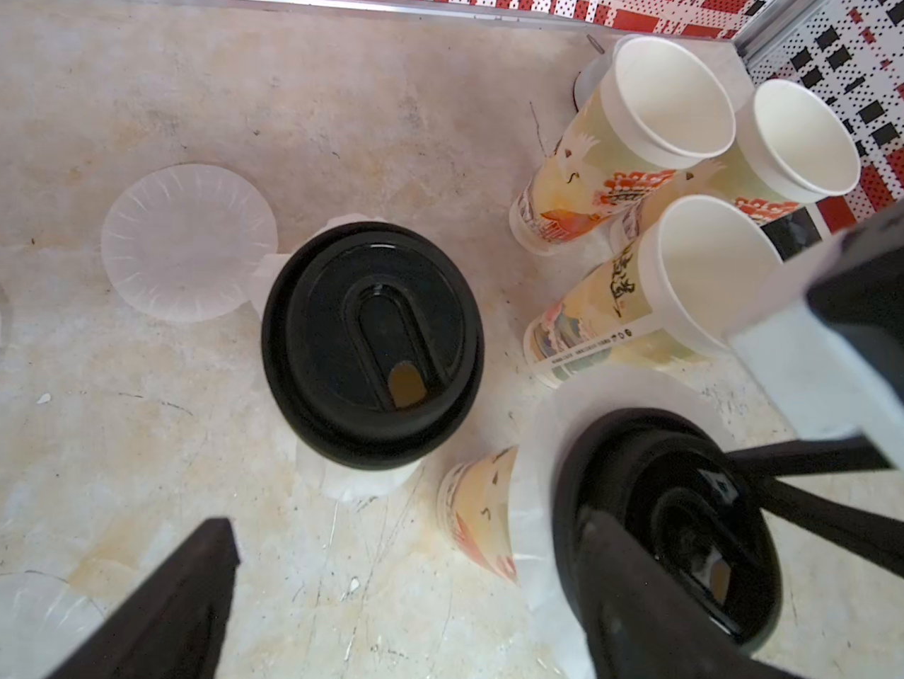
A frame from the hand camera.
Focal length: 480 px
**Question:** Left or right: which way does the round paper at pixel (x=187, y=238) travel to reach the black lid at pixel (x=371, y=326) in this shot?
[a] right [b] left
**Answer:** [a] right

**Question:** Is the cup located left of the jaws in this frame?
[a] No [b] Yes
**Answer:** [a] No

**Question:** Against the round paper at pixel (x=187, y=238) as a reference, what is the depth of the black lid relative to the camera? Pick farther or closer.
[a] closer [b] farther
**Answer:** [a] closer

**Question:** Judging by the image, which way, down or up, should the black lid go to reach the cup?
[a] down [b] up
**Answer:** [b] up

